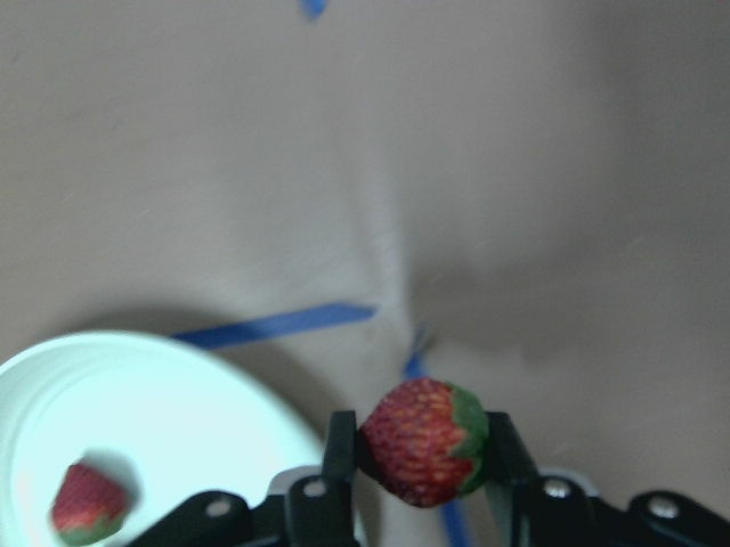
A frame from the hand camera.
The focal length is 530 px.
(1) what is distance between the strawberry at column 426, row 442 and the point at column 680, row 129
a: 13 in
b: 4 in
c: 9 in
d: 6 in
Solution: d
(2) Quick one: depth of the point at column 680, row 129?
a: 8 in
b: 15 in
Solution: a
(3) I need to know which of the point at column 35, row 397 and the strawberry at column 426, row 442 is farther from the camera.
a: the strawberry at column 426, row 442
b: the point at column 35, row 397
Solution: b
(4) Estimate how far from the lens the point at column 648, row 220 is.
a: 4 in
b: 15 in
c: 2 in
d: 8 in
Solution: d
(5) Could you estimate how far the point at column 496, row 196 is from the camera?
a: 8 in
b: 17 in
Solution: a
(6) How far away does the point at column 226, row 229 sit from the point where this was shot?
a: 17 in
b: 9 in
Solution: b
